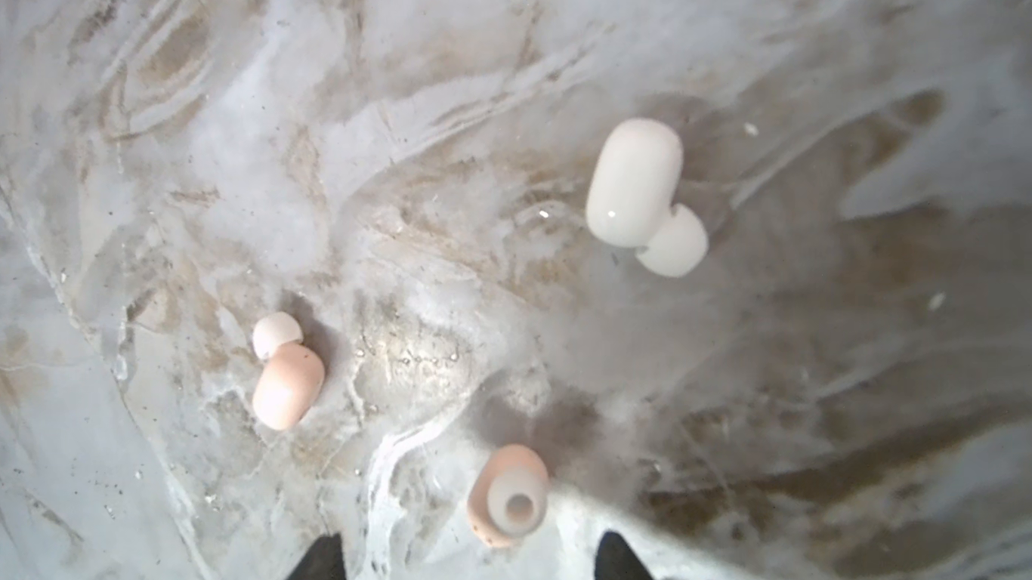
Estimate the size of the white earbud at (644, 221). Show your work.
Physical size ≈ 2.6 cm
Opposite edges: (618, 126), (659, 274)
Apparent size = √((659 − 618)² + (274 − 126)²) = 154 px
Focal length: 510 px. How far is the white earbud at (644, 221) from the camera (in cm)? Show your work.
Depth = focal length × physical size / apparent size = 510 × 2.6 / 154 = 8.6 cm
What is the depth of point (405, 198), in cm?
11.9
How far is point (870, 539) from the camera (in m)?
0.094
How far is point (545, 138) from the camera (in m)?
0.104
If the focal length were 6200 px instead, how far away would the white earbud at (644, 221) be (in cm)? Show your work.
Depth = focal length × physical size / apparent size = 6200 × 2.6 / 154 = 104.7 cm
